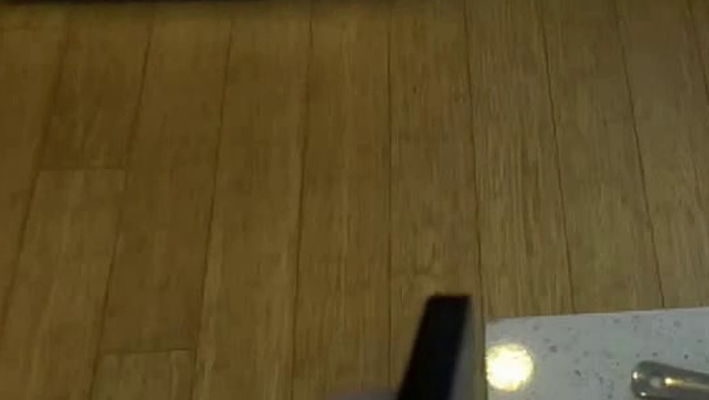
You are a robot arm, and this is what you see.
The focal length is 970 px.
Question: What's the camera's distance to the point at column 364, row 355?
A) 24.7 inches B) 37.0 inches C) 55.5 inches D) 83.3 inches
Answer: C

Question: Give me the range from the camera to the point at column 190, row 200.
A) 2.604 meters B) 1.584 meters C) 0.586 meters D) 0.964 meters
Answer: B

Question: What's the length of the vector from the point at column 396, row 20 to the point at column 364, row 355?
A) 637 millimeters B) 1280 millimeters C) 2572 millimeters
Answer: A

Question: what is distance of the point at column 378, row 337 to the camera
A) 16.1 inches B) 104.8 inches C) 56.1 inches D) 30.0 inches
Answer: C

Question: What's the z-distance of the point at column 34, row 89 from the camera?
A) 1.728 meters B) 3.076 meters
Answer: A

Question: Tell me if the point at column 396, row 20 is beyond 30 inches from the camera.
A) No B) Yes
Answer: B

